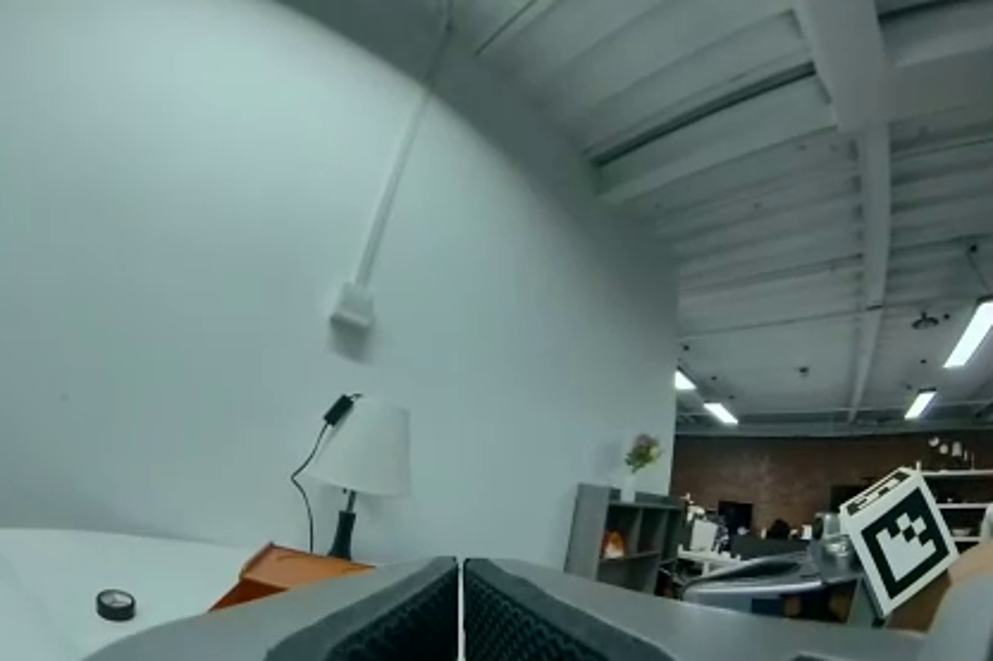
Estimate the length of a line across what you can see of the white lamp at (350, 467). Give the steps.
True size: about 13.8 cm
Opposite edges: (324, 447), (384, 495)
Size in pixels = sqrt((384 - 324)^2 + (495 - 447)^2) = 77 px
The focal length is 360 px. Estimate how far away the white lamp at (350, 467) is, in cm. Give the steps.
Distance = focal length * true size / size in pixels = 360 * 13.8 / 77 = 64.5 cm
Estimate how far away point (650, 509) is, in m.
1.499
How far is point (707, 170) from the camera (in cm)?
146.6
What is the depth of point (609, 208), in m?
1.657
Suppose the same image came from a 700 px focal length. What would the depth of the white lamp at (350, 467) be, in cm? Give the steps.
Distance = focal length * true size / size in pixels = 700 * 13.8 / 77 = 125.5 cm
